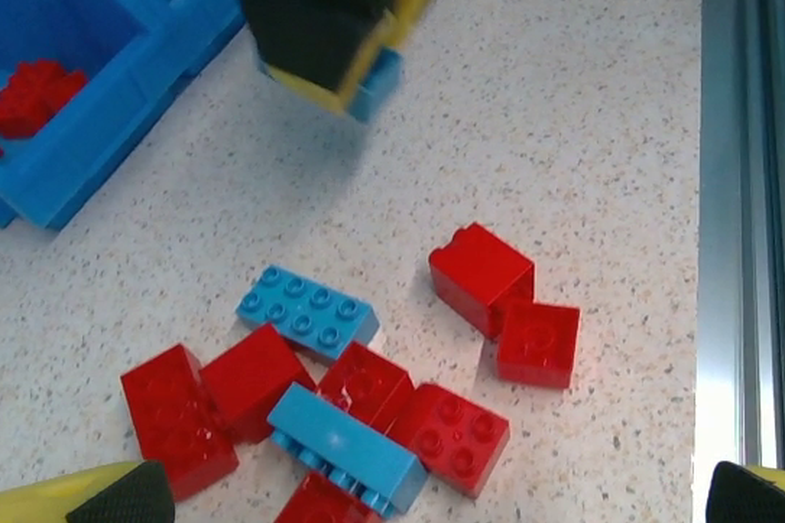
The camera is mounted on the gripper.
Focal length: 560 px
If x were measured leftward from the right edge, which of the small square red plastic brick at (541,331) and the image centre would have the higher x, the centre or the object?
[a] the object
[b] the centre
b
A tight bounding box around the small square red plastic brick at (541,331) must grow to also include the blue brick at (317,317). Which side edge has to be pushed outward, the left or right one?
[a] right
[b] left
b
